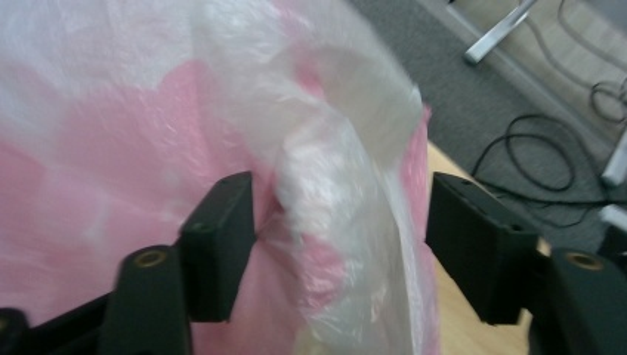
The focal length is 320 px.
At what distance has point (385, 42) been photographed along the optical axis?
1324 mm

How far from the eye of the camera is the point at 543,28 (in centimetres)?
158.0

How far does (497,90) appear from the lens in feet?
4.487

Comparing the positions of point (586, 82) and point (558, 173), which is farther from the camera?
point (586, 82)

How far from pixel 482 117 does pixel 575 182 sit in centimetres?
45.5

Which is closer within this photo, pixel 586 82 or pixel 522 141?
pixel 522 141

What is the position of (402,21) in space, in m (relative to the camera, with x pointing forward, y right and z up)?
(1.386, 0.390, 0.674)

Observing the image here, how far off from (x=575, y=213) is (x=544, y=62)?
731 mm

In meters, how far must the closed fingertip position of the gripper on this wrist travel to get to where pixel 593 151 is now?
1.731

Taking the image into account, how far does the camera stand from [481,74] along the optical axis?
1.378 meters

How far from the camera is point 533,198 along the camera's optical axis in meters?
1.214

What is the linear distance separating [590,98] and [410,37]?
90.8 centimetres

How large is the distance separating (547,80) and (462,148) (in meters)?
0.650

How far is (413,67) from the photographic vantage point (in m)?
1.308

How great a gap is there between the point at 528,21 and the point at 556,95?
16.76 inches

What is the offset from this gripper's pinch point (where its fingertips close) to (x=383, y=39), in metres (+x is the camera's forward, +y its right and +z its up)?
(1.214, 0.285, 0.577)

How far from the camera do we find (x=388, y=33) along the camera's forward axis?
134.5 centimetres

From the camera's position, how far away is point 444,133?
122.6 cm

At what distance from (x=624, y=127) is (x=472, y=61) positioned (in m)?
0.788

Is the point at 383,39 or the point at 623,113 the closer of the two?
the point at 383,39

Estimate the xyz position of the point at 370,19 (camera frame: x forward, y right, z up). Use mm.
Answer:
(1350, 243, 662)

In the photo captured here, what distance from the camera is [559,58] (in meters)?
1.531

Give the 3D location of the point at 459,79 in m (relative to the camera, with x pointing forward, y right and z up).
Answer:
(1.341, 0.613, 0.410)
